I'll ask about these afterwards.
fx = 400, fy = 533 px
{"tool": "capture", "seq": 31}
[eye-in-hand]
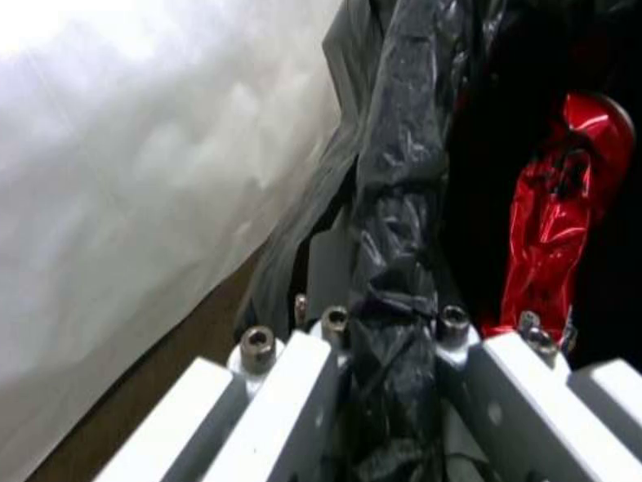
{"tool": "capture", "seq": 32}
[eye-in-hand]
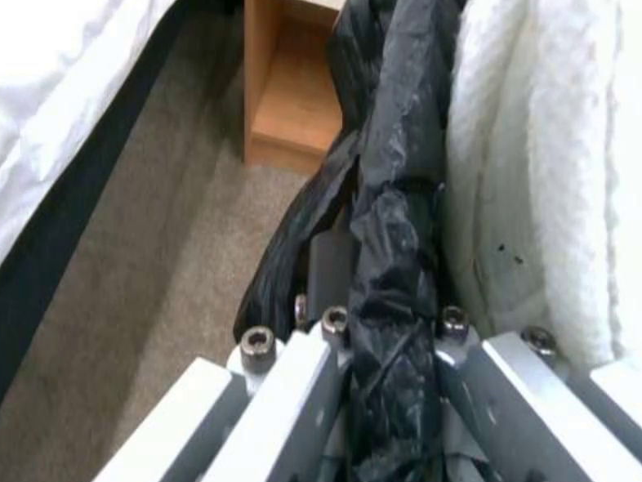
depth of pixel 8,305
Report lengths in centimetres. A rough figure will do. 35
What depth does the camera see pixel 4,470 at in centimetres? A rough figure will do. 48
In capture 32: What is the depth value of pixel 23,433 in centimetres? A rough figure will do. 50
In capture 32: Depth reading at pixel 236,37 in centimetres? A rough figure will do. 91
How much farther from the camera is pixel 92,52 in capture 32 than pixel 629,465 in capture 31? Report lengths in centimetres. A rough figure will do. 18
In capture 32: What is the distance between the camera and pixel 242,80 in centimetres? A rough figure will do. 86
